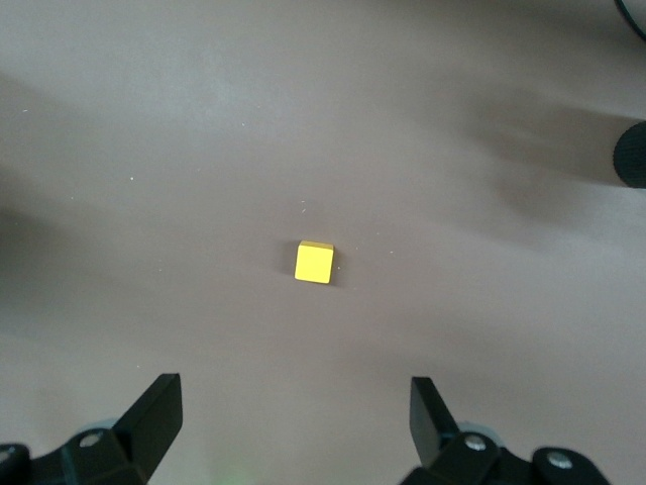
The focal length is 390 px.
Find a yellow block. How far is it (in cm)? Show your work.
Pixel: (315, 257)
Edge pixels: (311, 281), (317, 242)
Apparent span = √((317 − 311)² + (281 − 242)²) = 39 px
Real span ≈ 5.6 cm
Distance from the camera = focal length × real span ÷ apparent span = 390 × 5.6 ÷ 39 = 56.0 cm
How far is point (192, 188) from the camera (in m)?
0.602
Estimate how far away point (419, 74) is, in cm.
56.3
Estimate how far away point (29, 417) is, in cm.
67.2
